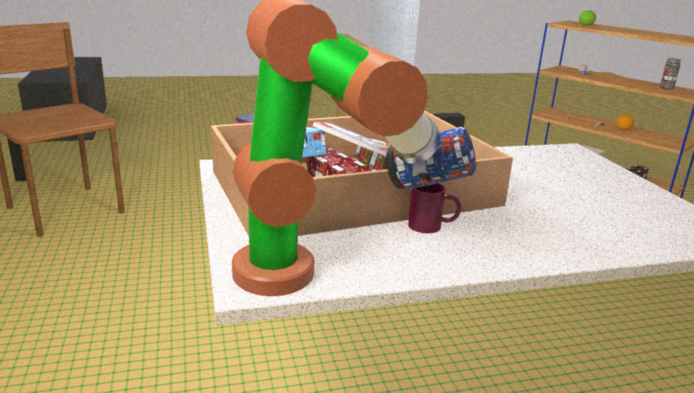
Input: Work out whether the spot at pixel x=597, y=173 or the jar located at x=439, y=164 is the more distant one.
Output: The spot at pixel x=597, y=173
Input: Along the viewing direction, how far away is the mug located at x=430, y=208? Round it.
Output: About 1.2 m
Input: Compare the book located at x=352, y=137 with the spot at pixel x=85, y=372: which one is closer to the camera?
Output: The book located at x=352, y=137
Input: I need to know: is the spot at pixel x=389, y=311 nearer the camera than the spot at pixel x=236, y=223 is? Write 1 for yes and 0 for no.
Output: 0
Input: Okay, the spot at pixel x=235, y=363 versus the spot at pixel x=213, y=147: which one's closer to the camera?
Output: The spot at pixel x=213, y=147
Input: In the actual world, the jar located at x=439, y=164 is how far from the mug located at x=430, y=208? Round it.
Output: About 0.2 m
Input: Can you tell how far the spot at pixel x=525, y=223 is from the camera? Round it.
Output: About 1.3 m
